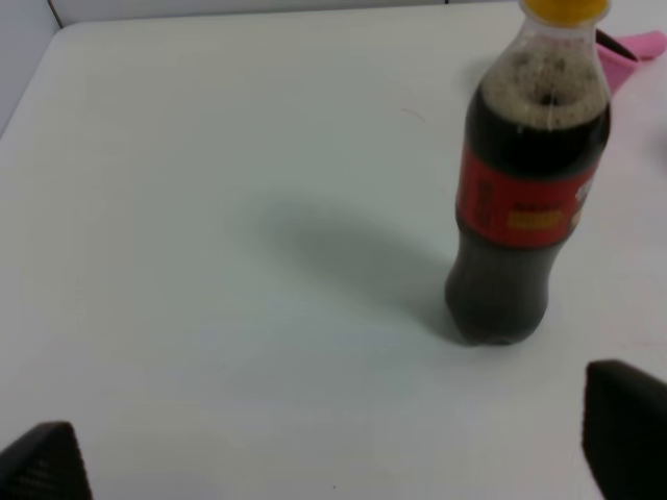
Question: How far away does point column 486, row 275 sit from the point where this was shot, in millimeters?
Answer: 344 millimeters

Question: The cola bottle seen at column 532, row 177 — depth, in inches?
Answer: 10.7 inches

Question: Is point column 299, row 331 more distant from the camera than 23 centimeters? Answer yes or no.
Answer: yes

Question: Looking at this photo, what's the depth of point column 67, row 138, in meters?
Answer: 0.542 meters

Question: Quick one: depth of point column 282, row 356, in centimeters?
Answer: 39.0 centimeters

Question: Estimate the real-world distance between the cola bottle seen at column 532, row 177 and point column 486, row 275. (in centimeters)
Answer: 8.5 centimeters

